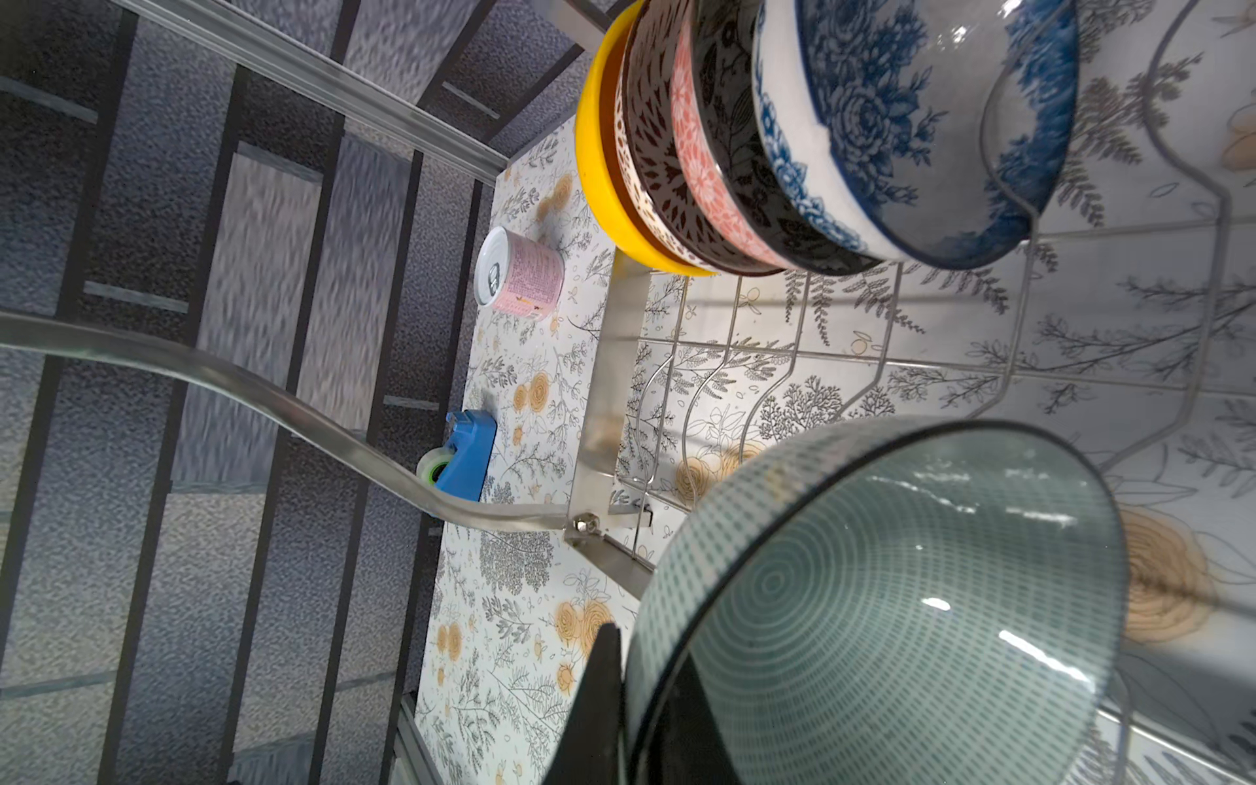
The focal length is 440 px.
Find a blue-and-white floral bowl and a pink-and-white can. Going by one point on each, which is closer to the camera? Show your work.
Blue-and-white floral bowl: pixel (874, 74), depth ≈ 17.2 cm
Pink-and-white can: pixel (517, 265), depth ≈ 41.4 cm
Depths: 17.2 < 41.4
Closer: blue-and-white floral bowl
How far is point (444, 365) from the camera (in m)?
0.649
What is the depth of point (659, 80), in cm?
16.2
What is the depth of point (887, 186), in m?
0.174
